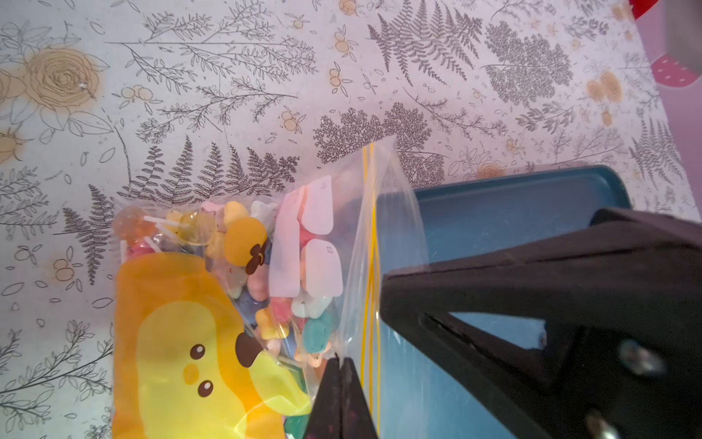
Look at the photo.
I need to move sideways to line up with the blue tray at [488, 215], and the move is 14.3 centimetres right.
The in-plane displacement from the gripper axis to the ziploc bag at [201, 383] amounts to 7.3 centimetres left and 3.7 centimetres down.
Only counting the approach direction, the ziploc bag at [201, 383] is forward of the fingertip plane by 1.7 centimetres.
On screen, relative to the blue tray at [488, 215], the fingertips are lower.
